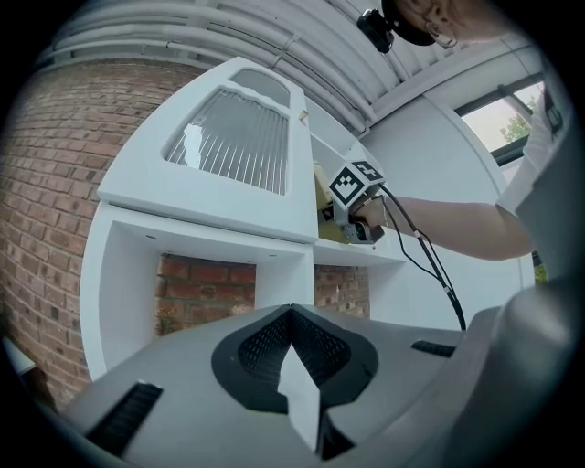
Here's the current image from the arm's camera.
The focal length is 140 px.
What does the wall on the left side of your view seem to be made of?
Reddish-brown brick
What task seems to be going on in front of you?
A person seems to be using a hand-held device to reach into a white cabinet, perhaps to place or take something.
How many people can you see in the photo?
One person
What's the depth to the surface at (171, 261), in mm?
approximately 319 mm
